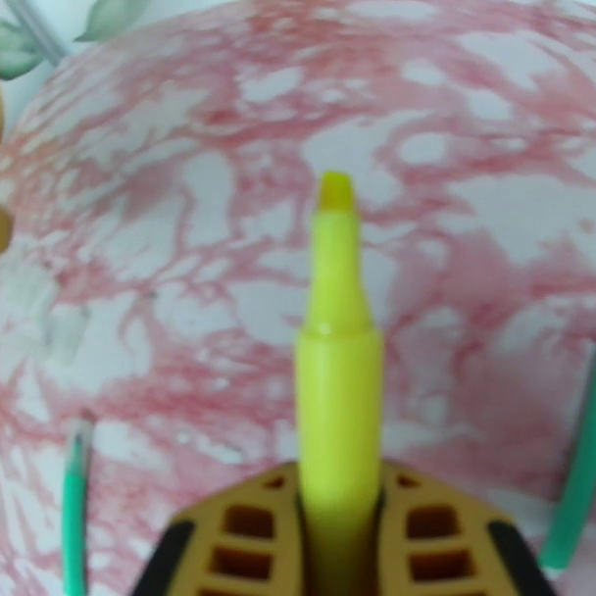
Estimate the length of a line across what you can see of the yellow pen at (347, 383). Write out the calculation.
Physical span ≈ 1.5 cm
Edges: (295, 383), (382, 383)
Span in pixels = 382 - 295 = 87 px
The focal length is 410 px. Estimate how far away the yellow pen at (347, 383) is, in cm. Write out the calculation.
Depth = focal length * physical span / span in pixels = 410 * 1.5 / 87 = 7.1 cm
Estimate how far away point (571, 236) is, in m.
0.18
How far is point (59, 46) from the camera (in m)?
0.48
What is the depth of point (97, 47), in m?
0.44
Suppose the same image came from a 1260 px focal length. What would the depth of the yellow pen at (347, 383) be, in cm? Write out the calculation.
Depth = focal length * physical span / span in pixels = 1260 * 1.5 / 87 = 21.7 cm
